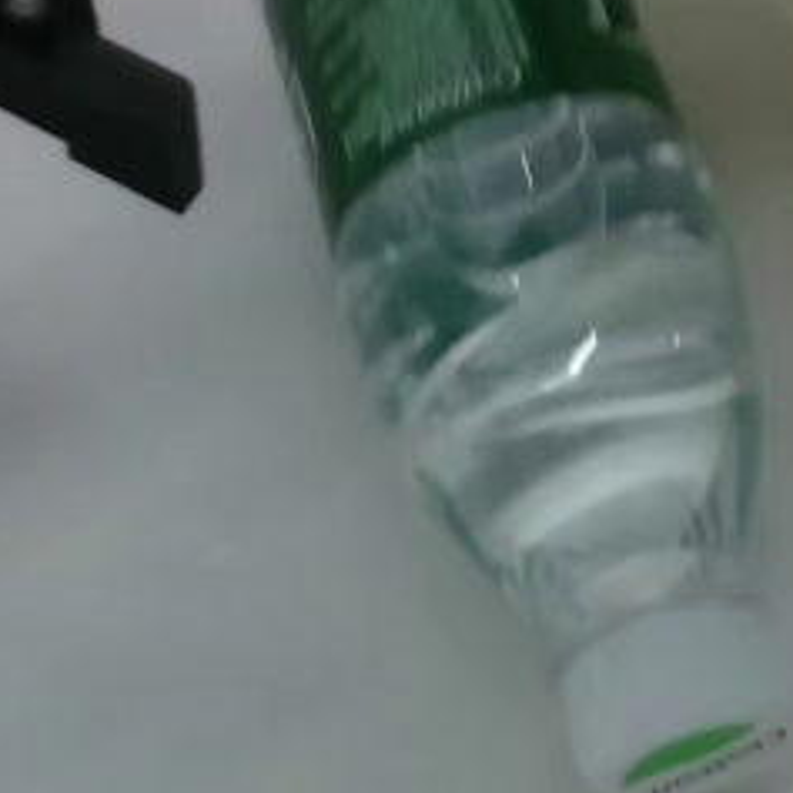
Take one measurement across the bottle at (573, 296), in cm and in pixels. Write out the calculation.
True size: about 5.5 cm
Edge pixels: (358, 356), (729, 254)
Size in the image = sqrt((729 - 358)^2 + (356 - 254)^2) = 385 px
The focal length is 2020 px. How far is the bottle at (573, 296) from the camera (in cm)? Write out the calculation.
Distance from the camera = focal length * true size / size in the image = 2020 * 5.5 / 385 = 28.9 cm
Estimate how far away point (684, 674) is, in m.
0.268
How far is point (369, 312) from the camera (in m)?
0.291
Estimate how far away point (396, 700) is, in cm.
31.9
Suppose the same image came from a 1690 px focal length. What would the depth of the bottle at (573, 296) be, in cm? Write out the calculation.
Distance from the camera = focal length * true size / size in the image = 1690 * 5.5 / 385 = 24.1 cm
